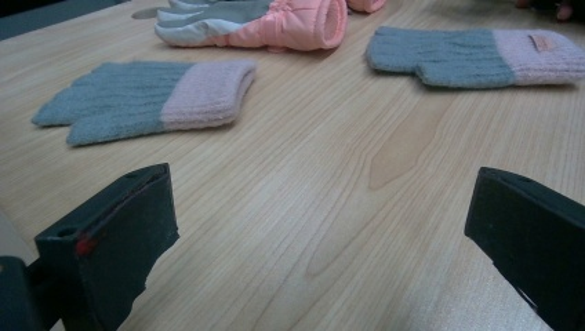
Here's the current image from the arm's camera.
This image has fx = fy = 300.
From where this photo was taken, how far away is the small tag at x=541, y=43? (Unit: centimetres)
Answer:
approximately 23.7cm
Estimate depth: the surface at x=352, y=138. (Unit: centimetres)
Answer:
approximately 19.1cm
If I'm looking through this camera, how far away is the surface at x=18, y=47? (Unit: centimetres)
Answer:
approximately 34.4cm
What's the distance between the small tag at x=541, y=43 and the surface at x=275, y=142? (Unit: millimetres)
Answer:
approximately 230mm
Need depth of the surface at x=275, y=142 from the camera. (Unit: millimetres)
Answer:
approximately 192mm
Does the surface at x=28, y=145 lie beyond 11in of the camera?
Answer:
no
